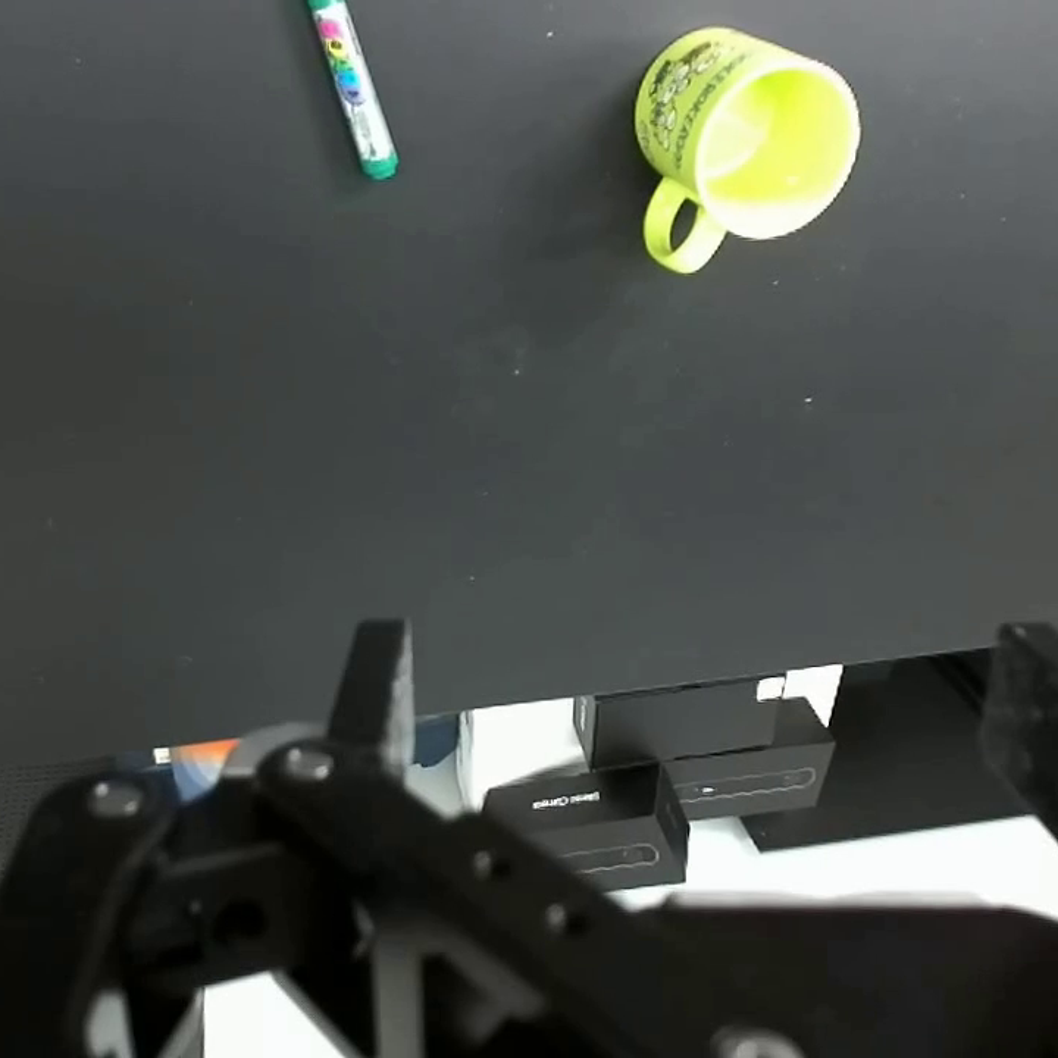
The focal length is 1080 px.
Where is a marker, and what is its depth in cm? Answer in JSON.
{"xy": [363, 134], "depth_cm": 55.7}
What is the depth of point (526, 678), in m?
0.828
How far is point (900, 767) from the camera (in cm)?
129.9
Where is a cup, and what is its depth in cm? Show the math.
Position in the image: (750, 127)
Edge pixels: (646, 154), (858, 137)
Size in the image = √((858 - 646)² + (154 - 137)²) = 213 px
Physical size ≈ 10.9 cm
Depth = focal length · physical size / size in the image = 1080 · 10.9 / 213 = 55.3 cm
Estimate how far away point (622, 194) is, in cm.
63.0
